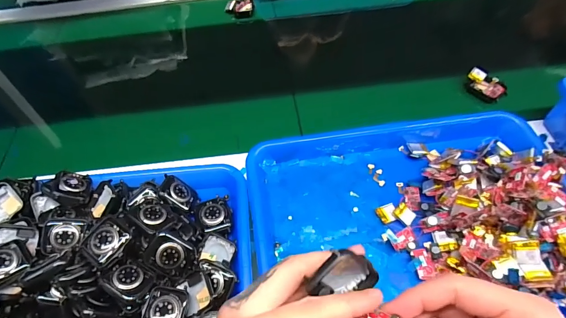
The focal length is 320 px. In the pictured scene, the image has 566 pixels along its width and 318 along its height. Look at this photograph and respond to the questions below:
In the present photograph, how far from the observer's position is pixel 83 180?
337 mm

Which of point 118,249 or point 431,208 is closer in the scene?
point 118,249

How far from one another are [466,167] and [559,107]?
0.15m

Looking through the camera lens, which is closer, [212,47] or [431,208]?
[431,208]

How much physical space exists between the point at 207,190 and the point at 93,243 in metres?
0.13

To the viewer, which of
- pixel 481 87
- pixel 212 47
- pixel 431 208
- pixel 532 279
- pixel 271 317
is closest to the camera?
pixel 271 317

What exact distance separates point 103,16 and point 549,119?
76.7 centimetres

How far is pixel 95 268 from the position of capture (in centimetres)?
26.6

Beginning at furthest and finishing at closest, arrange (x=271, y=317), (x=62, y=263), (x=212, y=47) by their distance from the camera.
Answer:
1. (x=212, y=47)
2. (x=62, y=263)
3. (x=271, y=317)

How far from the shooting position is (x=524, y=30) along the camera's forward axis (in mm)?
1225

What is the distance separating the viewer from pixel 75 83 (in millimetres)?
891

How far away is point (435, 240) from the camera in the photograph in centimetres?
33.9

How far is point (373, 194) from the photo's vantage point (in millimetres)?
376

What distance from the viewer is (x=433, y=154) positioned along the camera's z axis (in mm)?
406

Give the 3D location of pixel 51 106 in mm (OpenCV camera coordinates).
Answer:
(-634, -144, 841)

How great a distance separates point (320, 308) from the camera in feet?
0.59

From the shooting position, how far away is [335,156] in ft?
1.32

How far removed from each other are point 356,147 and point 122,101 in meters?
0.85

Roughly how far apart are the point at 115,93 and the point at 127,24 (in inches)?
14.35

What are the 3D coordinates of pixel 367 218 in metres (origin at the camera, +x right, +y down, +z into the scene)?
(0.091, 0.065, 0.358)

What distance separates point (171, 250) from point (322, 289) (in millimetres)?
159

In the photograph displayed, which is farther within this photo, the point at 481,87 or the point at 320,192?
the point at 481,87

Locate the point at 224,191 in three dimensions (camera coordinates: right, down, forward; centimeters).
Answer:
(-6.9, 3.9, 37.2)
